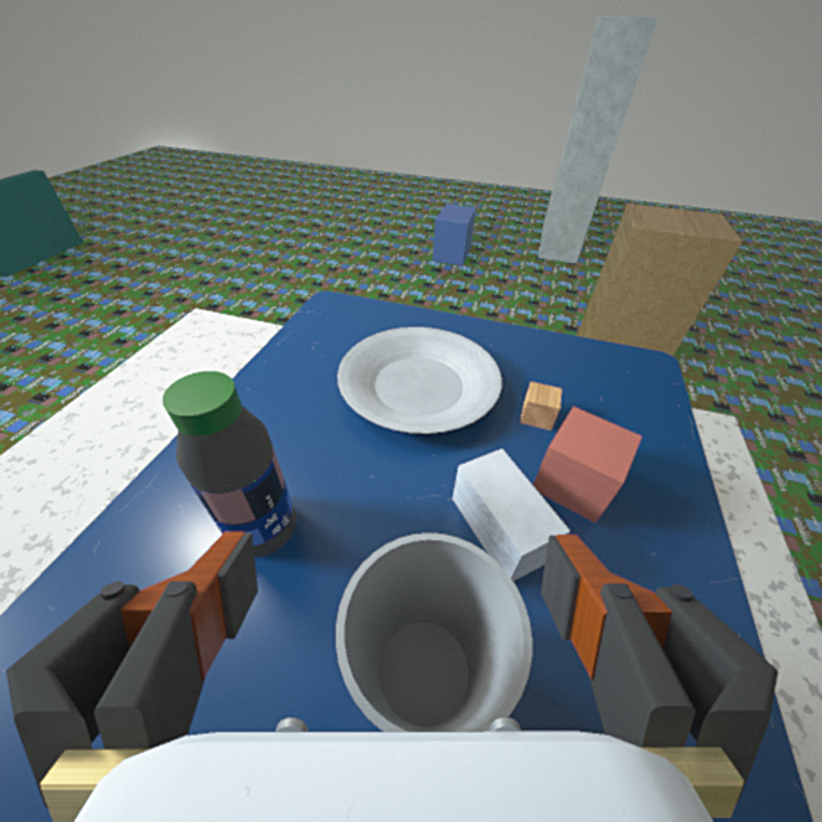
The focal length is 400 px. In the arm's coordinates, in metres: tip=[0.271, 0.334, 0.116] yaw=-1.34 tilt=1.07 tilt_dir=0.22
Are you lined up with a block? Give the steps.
Block: at (505, 513)
Spot straight below the gripper: (399, 657)
Offset right in the picture ≈ 0.060 m
Offset up in the picture ≈ 0.064 m
Picture right, in the arm's axes = (cos(yaw), sin(yaw)) = (cos(-1.34), sin(-1.34)) = (0.229, -0.973)
Picture up, in the arm's axes = (-sin(yaw), cos(yaw)) = (0.973, 0.229)
Move = offset right × picture right + offset up × picture up = 0.060 × (0.229, -0.973) + 0.064 × (0.973, 0.229) = (0.076, -0.044) m
Goal = tip + move = (0.271, 0.334) + (0.076, -0.044) = (0.347, 0.290) m
Distance to move = √(0.076² + (-0.044)²) = 0.088 m
Lined up (within 0.02 m)? 0.088 ≥ 0.02, so no
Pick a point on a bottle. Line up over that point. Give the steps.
Bottle: at (229, 460)
Spot straight below the gripper: (399, 657)
Offset right in the picture ≈ -0.081 m
Offset up in the picture ≈ 0.061 m
Picture right, in the arm's axes = (cos(yaw), sin(yaw)) = (cos(-1.34), sin(-1.34)) = (0.229, -0.973)
Picture up, in the arm's axes = (-sin(yaw), cos(yaw)) = (0.973, 0.229)
Move = offset right × picture right + offset up × picture up = -0.081 × (0.229, -0.973) + 0.061 × (0.973, 0.229) = (0.041, 0.093) m
Goal = tip + move = (0.271, 0.334) + (0.041, 0.093) = (0.312, 0.427) m
Distance to move = √(0.041² + 0.093²) = 0.102 m
Lined up before the move (within 0.02 m)? 0.102 ≥ 0.02, so no
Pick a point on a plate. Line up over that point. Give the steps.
Plate: at (419, 379)
Spot straight below the gripper: (399, 657)
Offset right in the picture ≈ 0.015 m
Offset up in the picture ≈ 0.221 m
Picture right, in the arm's axes = (cos(yaw), sin(yaw)) = (cos(-1.34), sin(-1.34)) = (0.229, -0.973)
Picture up, in the arm's axes = (-sin(yaw), cos(yaw)) = (0.973, 0.229)
Move = offset right × picture right + offset up × picture up = 0.015 × (0.229, -0.973) + 0.221 × (0.973, 0.229) = (0.218, 0.036) m
Goal = tip + move = (0.271, 0.334) + (0.218, 0.036) = (0.489, 0.370) m
Distance to move = √(0.218² + 0.036²) = 0.221 m
Lined up before the move (within 0.02 m)? 0.221 ≥ 0.02, so no
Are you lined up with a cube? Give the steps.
Cube: at (540, 405)
Spot straight below the gripper: (399, 657)
Offset right in the picture ≈ 0.110 m
Offset up in the picture ≈ 0.169 m
Picture right, in the arm's axes = (cos(yaw), sin(yaw)) = (cos(-1.34), sin(-1.34)) = (0.229, -0.973)
Picture up, in the arm's axes = (-sin(yaw), cos(yaw)) = (0.973, 0.229)
Move = offset right × picture right + offset up × picture up = 0.110 × (0.229, -0.973) + 0.169 × (0.973, 0.229) = (0.190, -0.068) m
Goal = tip + move = (0.271, 0.334) + (0.190, -0.068) = (0.461, 0.266) m
Distance to move = √(0.190² + (-0.068)²) = 0.202 m
Lined up (within 0.02 m)? 0.202 ≥ 0.02, so no
